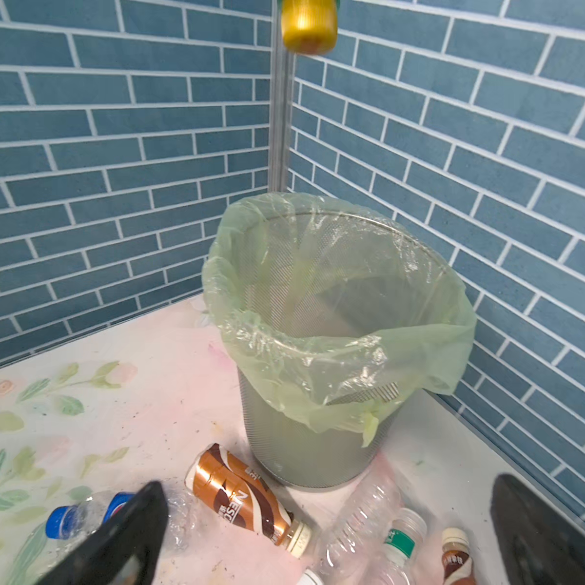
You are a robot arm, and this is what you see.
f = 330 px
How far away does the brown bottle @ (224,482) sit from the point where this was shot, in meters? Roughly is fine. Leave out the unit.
0.40
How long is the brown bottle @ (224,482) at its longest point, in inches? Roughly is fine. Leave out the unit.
7
